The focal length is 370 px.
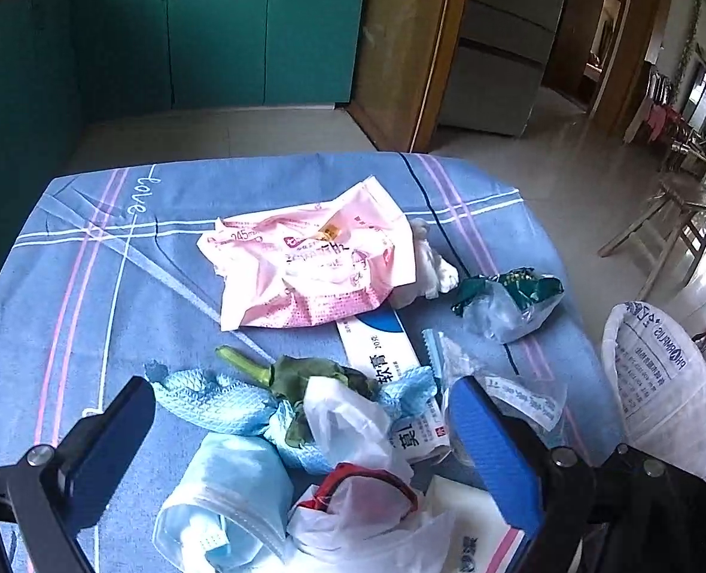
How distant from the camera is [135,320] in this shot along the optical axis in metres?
0.222

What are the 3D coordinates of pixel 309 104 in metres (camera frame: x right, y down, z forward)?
(-0.193, -0.884, 1.630)

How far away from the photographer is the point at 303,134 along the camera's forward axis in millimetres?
1462

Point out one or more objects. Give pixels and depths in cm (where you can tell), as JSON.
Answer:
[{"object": "white woven sack", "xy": [663, 390]}, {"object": "pink wrapper", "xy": [309, 264], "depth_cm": 22.3}, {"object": "blue face mask", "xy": [225, 509], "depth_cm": 11.4}, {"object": "green-and-clear wrapper", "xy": [507, 300]}, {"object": "ointment box", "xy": [379, 351], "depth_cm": 21.7}, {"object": "green stem", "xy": [291, 372], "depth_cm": 17.0}]

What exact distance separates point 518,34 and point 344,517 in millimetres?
2050

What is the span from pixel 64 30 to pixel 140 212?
4.556 ft

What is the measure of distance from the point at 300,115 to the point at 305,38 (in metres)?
0.380

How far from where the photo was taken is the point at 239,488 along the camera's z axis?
5.05 inches

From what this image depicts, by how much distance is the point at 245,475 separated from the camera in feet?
0.457

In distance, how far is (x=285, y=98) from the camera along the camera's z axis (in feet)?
5.115

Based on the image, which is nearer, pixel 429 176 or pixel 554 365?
pixel 554 365

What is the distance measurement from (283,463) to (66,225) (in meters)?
0.292

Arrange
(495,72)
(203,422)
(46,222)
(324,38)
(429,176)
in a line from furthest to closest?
(495,72)
(324,38)
(429,176)
(46,222)
(203,422)

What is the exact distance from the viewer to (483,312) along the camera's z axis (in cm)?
25.7

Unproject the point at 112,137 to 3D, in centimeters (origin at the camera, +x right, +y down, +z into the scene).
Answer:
(-103.0, -65.9, 125.5)

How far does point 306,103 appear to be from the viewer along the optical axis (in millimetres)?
1613

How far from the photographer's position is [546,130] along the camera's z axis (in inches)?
89.95

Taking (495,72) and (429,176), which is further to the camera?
(495,72)
